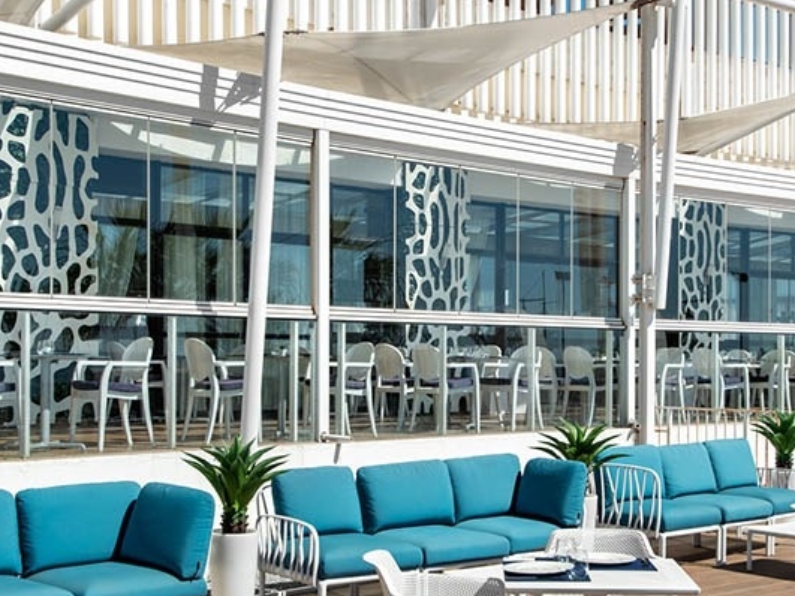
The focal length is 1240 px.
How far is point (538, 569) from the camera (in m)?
5.266
